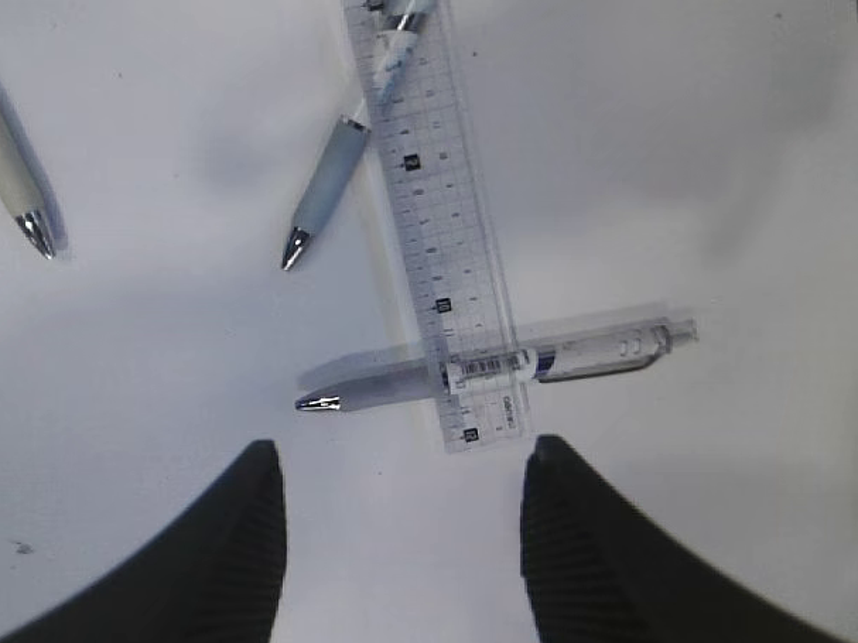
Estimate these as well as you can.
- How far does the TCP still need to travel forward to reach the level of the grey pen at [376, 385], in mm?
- approximately 118 mm
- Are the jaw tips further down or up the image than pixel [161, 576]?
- up
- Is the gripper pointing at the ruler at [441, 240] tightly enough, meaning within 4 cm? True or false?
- true
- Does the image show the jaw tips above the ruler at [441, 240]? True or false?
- false
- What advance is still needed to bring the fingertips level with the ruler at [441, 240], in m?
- approximately 0.129 m
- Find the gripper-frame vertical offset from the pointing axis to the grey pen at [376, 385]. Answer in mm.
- 55 mm down
